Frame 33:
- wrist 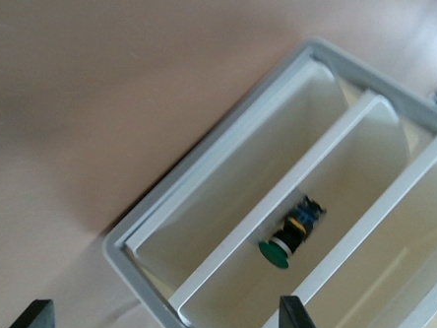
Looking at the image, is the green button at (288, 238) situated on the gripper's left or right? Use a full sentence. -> To line up with the green button at (288, 238), the gripper must shift right.
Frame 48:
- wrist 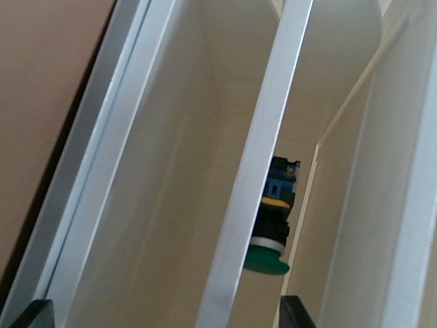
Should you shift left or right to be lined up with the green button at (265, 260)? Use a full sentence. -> The lateral correction needed for the green button at (265, 260) is to the right.
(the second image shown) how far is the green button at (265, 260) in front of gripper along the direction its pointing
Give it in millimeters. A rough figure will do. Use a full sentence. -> Only counting the approach direction, the green button at (265, 260) is forward of the fingertip plane by 71 millimetres.
